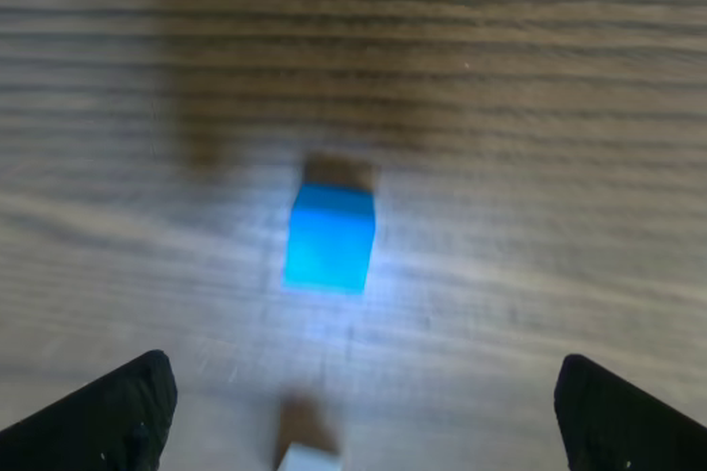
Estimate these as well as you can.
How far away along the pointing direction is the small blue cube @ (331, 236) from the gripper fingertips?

51 millimeters

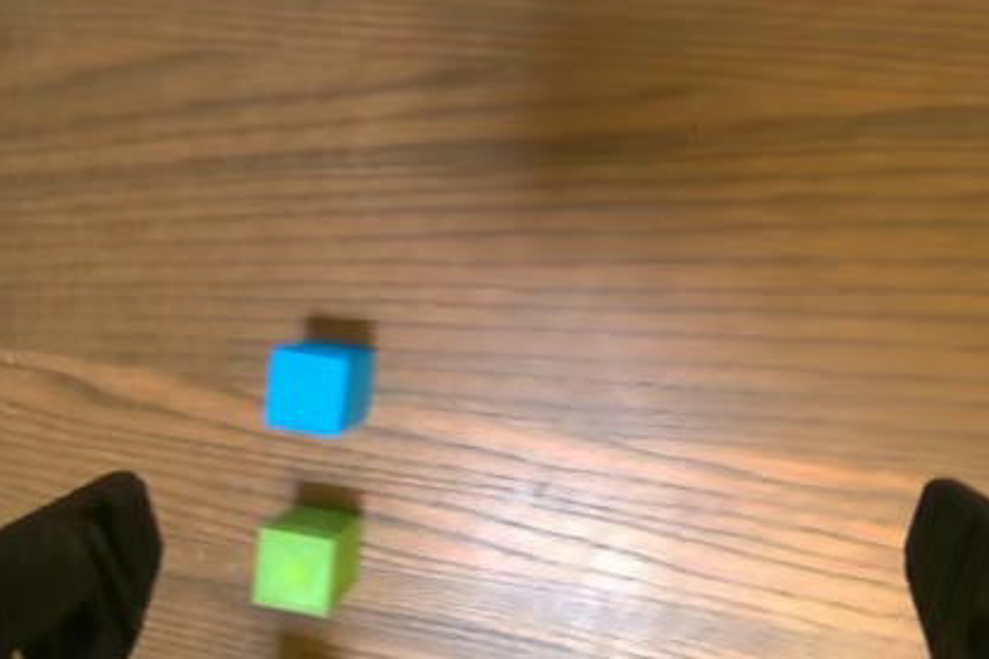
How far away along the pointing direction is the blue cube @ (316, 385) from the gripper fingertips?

134 millimeters

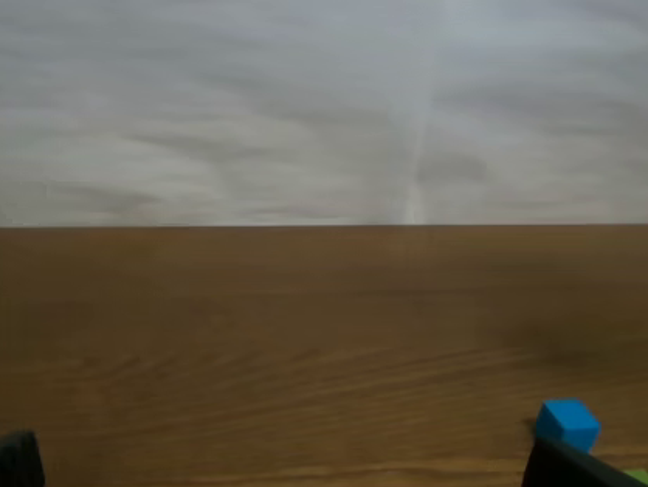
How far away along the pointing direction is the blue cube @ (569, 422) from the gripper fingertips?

192 millimeters

